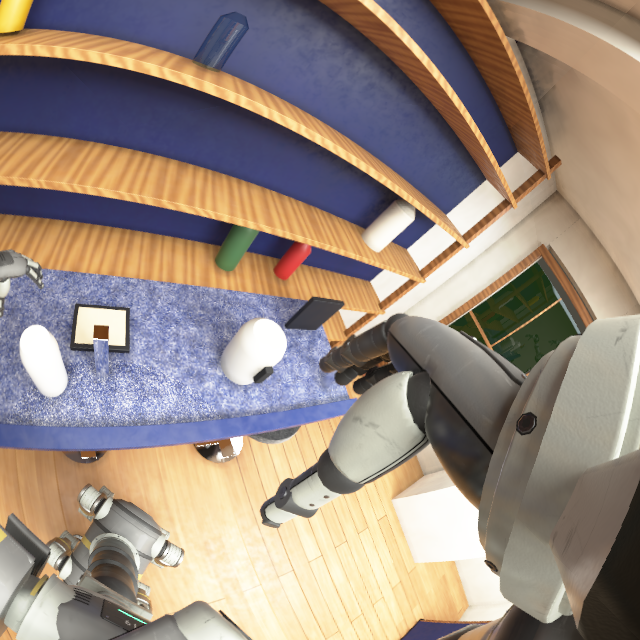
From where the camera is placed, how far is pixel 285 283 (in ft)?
4.783

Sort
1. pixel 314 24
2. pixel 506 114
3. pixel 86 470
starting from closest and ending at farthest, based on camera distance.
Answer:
pixel 314 24 → pixel 506 114 → pixel 86 470

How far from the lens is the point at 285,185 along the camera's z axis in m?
1.125

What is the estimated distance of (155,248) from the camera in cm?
104.4

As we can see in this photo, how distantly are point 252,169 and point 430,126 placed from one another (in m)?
0.823

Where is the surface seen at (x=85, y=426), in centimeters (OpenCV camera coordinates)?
(-64.0, 29.1, 54.7)

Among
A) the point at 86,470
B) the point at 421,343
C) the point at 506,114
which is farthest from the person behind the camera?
the point at 86,470

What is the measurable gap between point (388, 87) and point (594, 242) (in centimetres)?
221.0

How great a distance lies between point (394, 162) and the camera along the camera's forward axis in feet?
3.834

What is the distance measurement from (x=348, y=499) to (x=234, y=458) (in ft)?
3.299

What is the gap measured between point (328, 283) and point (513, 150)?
4.815ft

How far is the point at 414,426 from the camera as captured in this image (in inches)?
2.73

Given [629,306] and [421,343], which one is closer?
[421,343]

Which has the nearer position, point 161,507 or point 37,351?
point 37,351

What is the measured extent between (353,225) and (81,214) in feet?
4.365

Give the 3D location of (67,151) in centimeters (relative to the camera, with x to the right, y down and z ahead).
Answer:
(-79.6, -53.1, 52.1)

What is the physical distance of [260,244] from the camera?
139.4 cm

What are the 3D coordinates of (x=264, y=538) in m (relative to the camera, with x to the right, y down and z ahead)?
(-0.357, 1.406, 1.421)

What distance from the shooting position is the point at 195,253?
1177 millimetres

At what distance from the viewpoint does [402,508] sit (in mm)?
2093

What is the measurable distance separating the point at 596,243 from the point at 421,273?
1.747m

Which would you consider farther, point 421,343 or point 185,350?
point 185,350

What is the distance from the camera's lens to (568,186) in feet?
4.796
